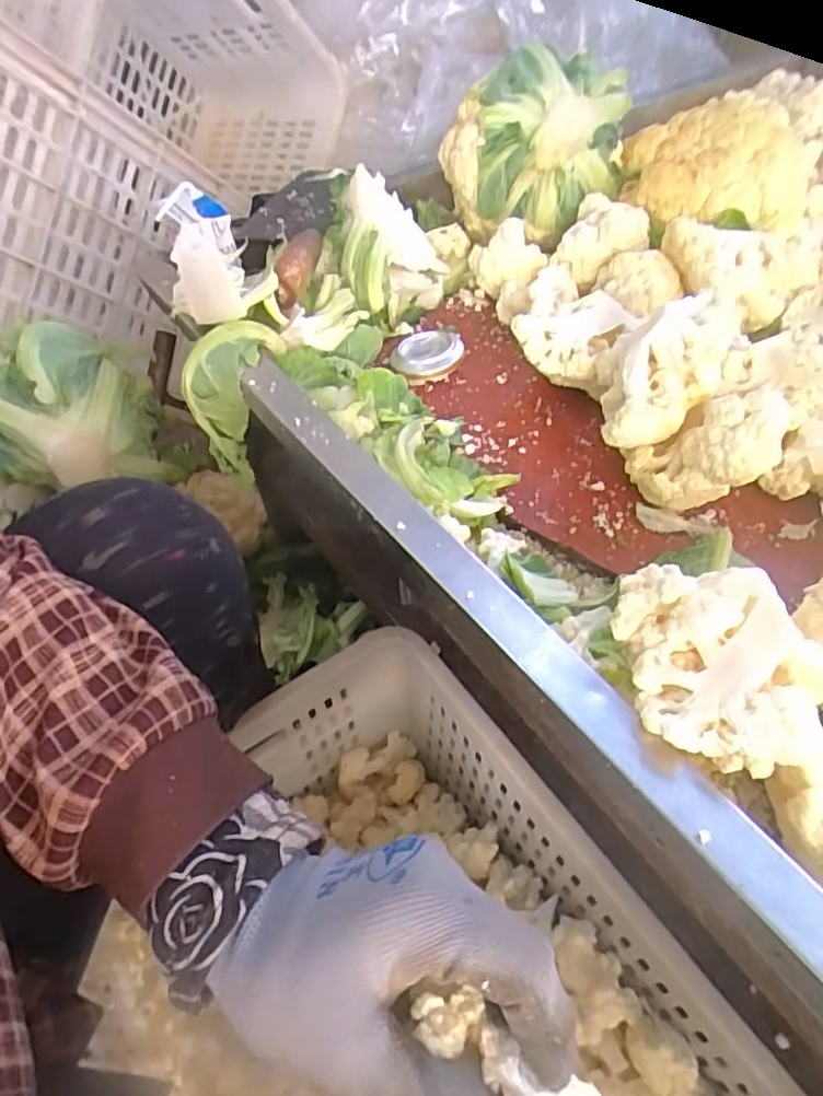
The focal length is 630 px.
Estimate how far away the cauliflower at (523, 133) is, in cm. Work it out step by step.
Edges: (539, 42), (541, 247)
True size ≈ 19.1 cm
Apparent size = √((541 − 539)² + (247 − 42)²) = 205 px
Depth = focal length × true size ÷ apparent size = 630 × 19.1 ÷ 205 = 58.7 cm
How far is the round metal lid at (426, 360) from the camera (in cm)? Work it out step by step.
Edges: (389, 364), (464, 347)
True size ≈ 6.6 cm
Apparent size = √((464 − 389)² + (364 − 347)²) = 77 px
Depth = focal length × true size ÷ apparent size = 630 × 6.6 ÷ 77 = 54.0 cm
